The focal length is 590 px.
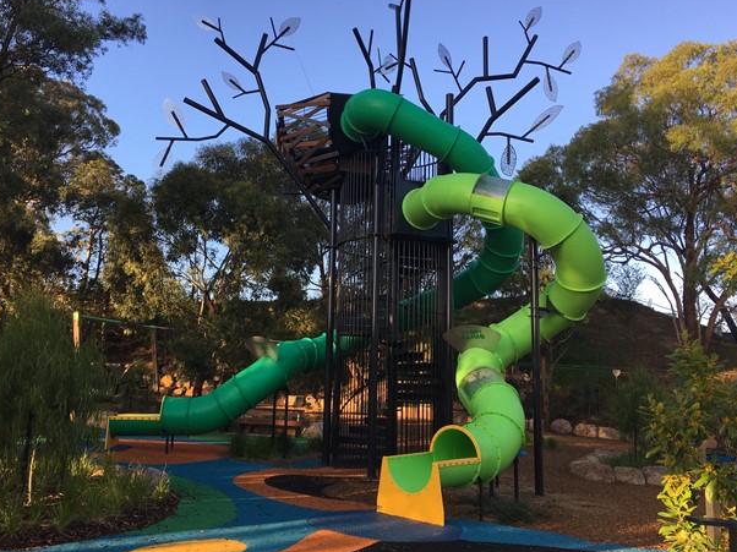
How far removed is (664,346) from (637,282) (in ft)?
17.3

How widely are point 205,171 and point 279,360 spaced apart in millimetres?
12725

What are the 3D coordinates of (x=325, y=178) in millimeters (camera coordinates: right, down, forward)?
(-919, -2069, 12453)

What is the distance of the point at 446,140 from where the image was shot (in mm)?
9825

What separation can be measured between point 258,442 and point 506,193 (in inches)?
309

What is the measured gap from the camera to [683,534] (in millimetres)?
2926

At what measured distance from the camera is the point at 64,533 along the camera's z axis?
572 cm

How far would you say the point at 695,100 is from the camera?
22765mm

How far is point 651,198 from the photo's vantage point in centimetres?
2458

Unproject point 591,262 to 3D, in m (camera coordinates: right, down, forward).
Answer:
(3.21, -0.19, 8.49)

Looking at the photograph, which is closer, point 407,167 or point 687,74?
point 407,167

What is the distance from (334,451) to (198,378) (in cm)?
1091

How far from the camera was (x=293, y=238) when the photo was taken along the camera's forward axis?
75.2 feet

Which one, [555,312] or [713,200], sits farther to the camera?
[713,200]

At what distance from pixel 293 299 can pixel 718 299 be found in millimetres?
17333

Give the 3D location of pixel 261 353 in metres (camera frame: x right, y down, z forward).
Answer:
(-2.23, 1.61, 12.24)

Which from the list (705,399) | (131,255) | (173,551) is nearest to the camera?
(705,399)

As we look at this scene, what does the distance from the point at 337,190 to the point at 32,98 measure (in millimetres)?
12385

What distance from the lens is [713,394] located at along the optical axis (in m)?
3.01

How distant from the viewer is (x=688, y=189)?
78.0 ft

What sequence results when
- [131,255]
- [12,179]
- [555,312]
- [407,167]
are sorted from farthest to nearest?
[131,255] > [12,179] > [407,167] > [555,312]

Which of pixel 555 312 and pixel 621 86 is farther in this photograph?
pixel 621 86

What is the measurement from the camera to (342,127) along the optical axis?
35.1 ft
